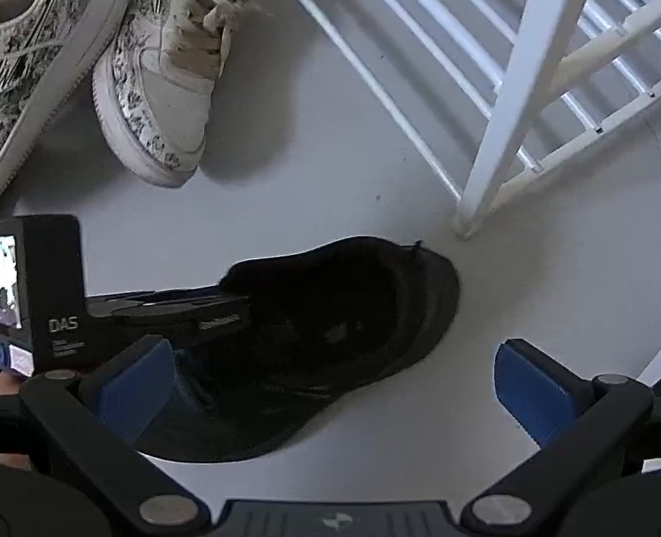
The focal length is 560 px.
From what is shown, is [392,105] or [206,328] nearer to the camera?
[206,328]

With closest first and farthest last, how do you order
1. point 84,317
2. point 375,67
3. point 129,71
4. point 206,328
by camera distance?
point 84,317 < point 206,328 < point 129,71 < point 375,67

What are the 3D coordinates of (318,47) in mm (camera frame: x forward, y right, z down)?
(519, -12, -214)

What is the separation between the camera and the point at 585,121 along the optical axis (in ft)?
1.404

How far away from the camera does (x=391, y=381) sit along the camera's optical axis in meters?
0.458

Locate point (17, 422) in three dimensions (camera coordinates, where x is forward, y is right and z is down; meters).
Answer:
(0.078, -0.050, 0.026)

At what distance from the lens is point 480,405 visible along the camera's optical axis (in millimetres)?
445

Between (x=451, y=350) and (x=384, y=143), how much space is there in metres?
0.190

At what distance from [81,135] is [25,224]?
1.131 feet

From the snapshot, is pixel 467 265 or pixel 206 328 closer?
pixel 206 328

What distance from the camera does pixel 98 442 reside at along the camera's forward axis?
7.1 cm

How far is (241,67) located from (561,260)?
1.154 feet

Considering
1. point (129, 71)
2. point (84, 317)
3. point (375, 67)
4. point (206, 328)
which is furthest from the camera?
point (375, 67)

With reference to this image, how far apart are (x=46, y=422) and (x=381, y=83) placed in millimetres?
481

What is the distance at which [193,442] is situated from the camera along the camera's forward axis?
413 millimetres

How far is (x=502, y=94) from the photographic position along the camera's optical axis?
0.260 metres

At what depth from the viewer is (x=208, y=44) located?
458 millimetres

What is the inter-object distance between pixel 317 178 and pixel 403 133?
8.8cm

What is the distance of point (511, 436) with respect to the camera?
0.436 m

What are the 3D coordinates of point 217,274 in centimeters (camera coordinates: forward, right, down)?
(49.7, -10.0, 0.7)

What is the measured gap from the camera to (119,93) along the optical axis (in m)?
0.423

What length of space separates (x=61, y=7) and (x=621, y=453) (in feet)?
1.543

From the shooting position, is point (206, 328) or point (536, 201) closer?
point (206, 328)
